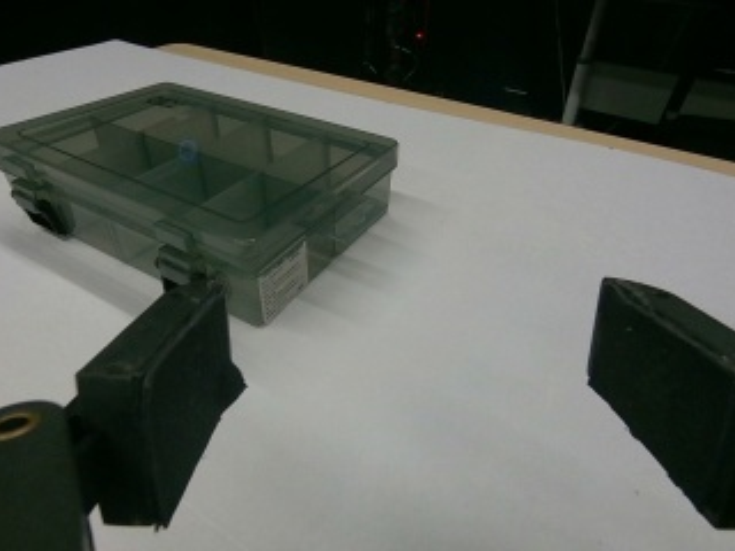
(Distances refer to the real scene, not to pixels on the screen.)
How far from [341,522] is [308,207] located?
0.435 feet

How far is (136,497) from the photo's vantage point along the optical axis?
65 millimetres

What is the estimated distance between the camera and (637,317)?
8.3cm

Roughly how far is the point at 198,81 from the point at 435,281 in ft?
1.256

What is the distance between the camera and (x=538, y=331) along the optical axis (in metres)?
0.236

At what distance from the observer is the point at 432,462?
18.2 centimetres

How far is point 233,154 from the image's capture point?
0.316 m

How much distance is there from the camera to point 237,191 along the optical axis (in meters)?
0.256

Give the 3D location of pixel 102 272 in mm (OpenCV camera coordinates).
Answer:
(-141, -2, 265)

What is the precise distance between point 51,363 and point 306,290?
11.7cm

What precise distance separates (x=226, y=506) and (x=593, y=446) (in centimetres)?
13.6

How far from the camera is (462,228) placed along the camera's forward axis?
0.305 metres

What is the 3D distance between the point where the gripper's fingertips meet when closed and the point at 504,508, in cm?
10.0

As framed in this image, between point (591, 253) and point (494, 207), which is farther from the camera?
point (494, 207)

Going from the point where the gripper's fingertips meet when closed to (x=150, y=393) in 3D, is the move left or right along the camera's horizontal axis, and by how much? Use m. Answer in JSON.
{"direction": "left", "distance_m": 0.036}

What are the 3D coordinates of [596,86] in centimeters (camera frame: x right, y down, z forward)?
(69.9, -57.9, 151.7)

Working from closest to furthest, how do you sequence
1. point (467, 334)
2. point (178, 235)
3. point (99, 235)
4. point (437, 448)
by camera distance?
point (437, 448) → point (178, 235) → point (467, 334) → point (99, 235)

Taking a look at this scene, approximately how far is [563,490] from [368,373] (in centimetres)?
8.6

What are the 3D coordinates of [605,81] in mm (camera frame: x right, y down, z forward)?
(717, -585, 1496)

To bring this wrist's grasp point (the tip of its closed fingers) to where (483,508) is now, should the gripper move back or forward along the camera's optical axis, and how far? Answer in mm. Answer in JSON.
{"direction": "forward", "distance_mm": 57}

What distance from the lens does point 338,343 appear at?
0.228 m

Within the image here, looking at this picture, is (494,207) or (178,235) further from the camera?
(494,207)

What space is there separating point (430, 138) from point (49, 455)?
38.7cm

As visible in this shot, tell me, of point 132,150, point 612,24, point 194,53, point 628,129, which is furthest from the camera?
point 628,129

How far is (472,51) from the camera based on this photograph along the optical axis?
1.741 metres

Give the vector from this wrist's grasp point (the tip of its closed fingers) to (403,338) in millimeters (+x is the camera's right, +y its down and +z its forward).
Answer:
(8, 23, 119)
